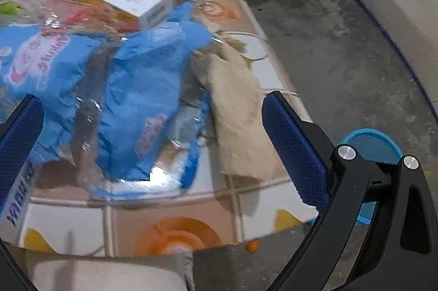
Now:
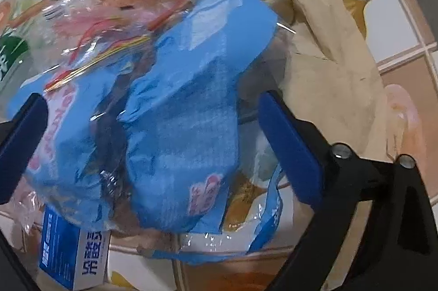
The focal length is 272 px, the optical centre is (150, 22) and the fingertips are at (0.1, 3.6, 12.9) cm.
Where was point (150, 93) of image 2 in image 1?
[134, 50]
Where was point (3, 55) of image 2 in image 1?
out of view
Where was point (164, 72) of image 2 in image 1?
[144, 42]
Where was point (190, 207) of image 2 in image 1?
[140, 138]
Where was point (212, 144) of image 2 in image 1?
[164, 93]
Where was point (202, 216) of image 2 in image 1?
[139, 161]
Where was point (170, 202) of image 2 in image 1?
[130, 127]
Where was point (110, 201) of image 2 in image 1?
[76, 127]
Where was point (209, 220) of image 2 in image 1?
[143, 167]
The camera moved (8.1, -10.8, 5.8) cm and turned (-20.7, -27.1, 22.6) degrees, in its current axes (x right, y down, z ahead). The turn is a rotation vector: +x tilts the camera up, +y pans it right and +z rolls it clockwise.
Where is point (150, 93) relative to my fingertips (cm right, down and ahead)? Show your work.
Same point in image 1: (134, 50)
Lens distortion: small
Corrected for the turn = (134, 50) rotated by (20.7, 27.1, -22.6) degrees = (262, -75)
Shift in y = -75 - 93 = -168 px
Pixels from centre = -75 - 22 = -97 px
Depth = (focal length × move down - pixels from centre × move ahead) / shift = (272 × (-10.8) - (-97) × 5.8) / (-168) = (-2937.6 - (-562.6)) / (-168) = -2375 / (-168) = 14.1 cm
Right of the camera = (x - centre x) × depth / focal length = (150 - 150) × 14.1 / 272 = 0.0 cm
Down from the camera = (y - centre y) × depth / focal length = (93 - 22) × 14.1 / 272 = 3.7 cm
From the fingertips = (right, down, depth) - fingertips = (0.0, 3.7, 14.1) - (0.1, 3.6, 12.9) = (-0.1, 0.1, 1.2) cm
Would the fingertips close on that exact spot? maybe
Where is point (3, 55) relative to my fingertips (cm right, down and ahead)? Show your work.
Same point in image 1: out of view, so can't triangulate
Estimated depth ≈ 27.2 cm
Right of the camera ≈ -16.5 cm
Down from the camera ≈ 3.8 cm
From the fingertips = (right, down, depth) - fingertips = (-16.5, 3.8, 27.2) - (0.1, 3.6, 12.9) = (-16.6, 0.2, 14.3) cm
Would the fingertips close on that exact spot? no
